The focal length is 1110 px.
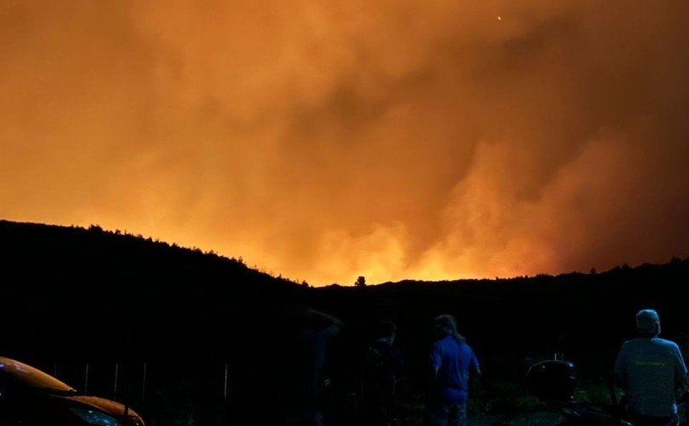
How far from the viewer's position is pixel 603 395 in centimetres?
2447

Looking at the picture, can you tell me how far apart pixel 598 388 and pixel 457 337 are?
1256 centimetres

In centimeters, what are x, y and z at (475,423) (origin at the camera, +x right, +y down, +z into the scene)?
(259, 416, 2200)

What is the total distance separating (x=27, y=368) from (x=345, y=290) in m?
54.0

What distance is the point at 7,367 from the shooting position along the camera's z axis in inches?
552

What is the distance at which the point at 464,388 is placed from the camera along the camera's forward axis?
1446cm

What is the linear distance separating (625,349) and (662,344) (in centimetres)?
34

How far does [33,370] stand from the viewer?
14.7 metres

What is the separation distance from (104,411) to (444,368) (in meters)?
4.33

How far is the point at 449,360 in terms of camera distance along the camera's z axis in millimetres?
14224

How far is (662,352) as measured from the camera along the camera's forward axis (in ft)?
34.2

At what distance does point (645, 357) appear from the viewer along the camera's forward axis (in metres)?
10.5

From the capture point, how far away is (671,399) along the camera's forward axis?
408 inches

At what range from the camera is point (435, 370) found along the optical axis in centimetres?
1422

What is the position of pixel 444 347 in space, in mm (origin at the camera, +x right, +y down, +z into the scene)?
(1277, 1725, 14244)

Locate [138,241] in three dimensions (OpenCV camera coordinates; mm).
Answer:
(-13585, 1862, 73332)
